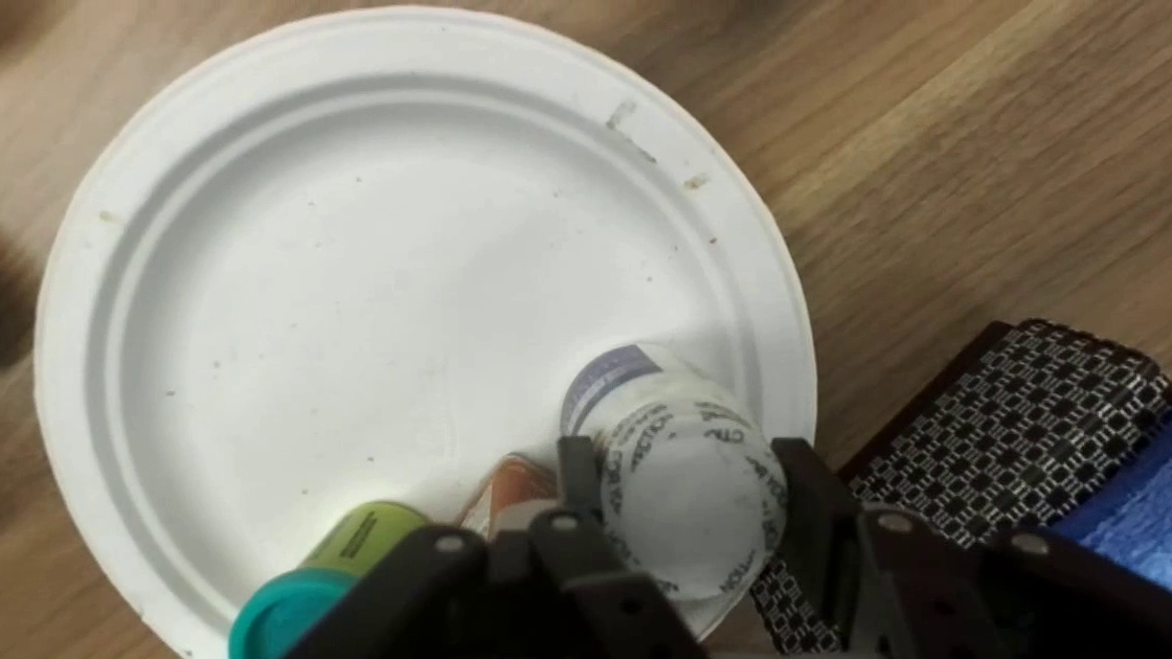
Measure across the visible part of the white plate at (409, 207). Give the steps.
Actual span ≈ 20.4 cm
Edges: (47, 448), (724, 153)
Span in the image = √((724 - 47)² + (448 - 153)²) = 738 px
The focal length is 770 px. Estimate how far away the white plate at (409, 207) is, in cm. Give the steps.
Distance = focal length × actual span / span in the image = 770 × 20.4 / 738 = 21.3 cm
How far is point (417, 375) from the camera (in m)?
0.233
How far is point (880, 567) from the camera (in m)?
0.110
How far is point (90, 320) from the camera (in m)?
0.206
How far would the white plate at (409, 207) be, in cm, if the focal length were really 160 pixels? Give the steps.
Distance = focal length × actual span / span in the image = 160 × 20.4 / 738 = 4.4 cm
